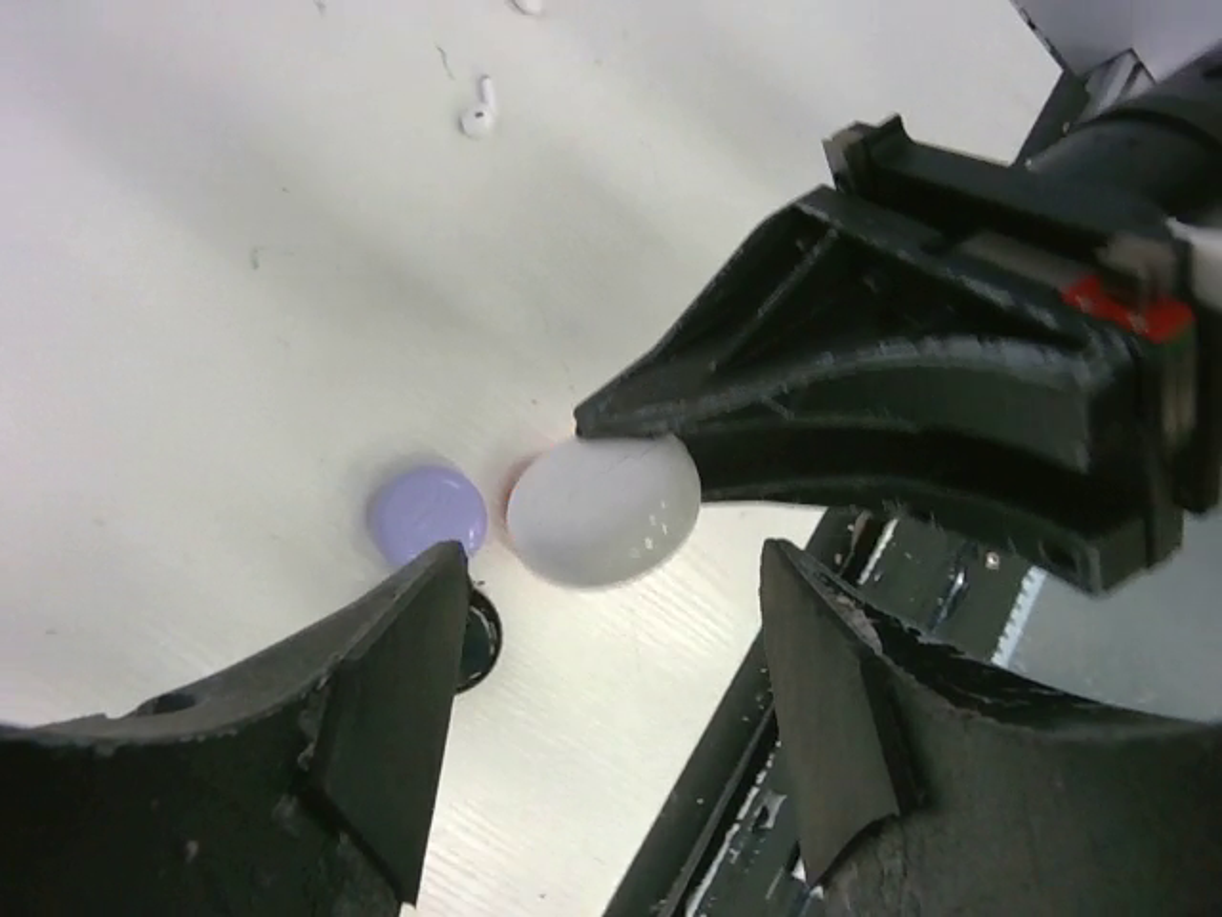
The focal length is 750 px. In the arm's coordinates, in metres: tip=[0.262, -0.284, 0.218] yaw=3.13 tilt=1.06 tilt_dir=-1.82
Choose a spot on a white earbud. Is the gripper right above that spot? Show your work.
White earbud: at (478, 123)
Where the gripper would land: (568, 554)
Offset right in the picture ~ 0.010 m (as if seen from straight overhead; perspective puts the point's pixel left of the landing spot)
Offset up in the picture ~ 0.207 m
Picture right, in the arm's axes = (cos(yaw), sin(yaw)) = (cos(3.13), sin(3.13)) = (-1.000, 0.012)
Picture up, in the arm's axes = (-sin(yaw), cos(yaw)) = (-0.012, -1.000)
Move = offset right * picture right + offset up * picture up = 0.010 * (-1.000, 0.012) + 0.207 * (-0.012, -1.000) = (-0.012, -0.207) m
Target = tip + move = (0.262, -0.284) + (-0.012, -0.207) = (0.250, -0.491) m
Length of the move = sqrt((-0.012)**2 + (-0.207)**2) = 0.207 m
Lined up (within 0.02 m)? 0.207 >= 0.02, so no
